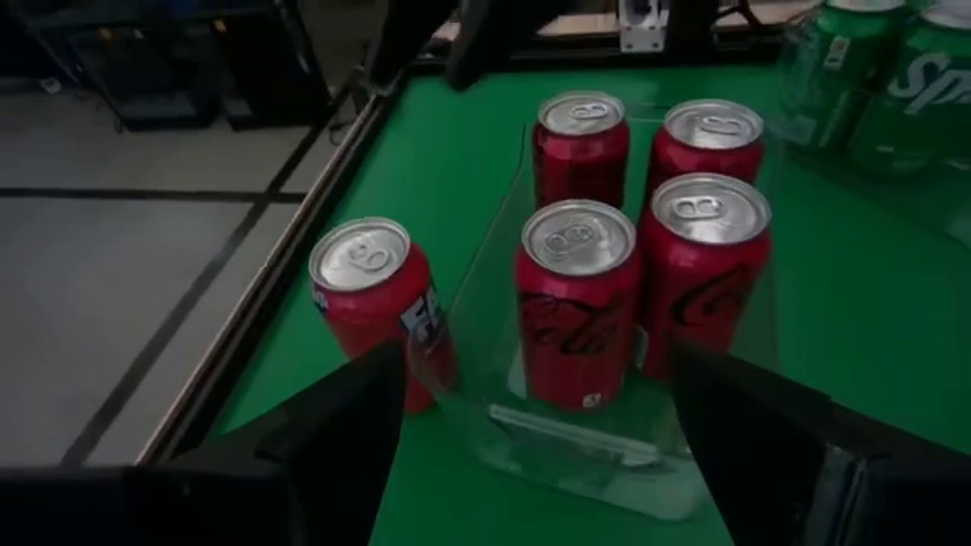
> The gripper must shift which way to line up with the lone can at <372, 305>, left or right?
That's left.
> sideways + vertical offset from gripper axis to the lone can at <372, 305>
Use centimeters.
Move 7.0 centimeters left and 4.4 centimeters down.
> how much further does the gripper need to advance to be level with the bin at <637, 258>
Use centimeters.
Roughly 13.0 centimeters ahead of the tips.
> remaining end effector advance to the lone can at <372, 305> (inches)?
It's 5.3 inches.
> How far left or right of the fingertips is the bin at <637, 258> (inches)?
Looks like 2.4 inches right.
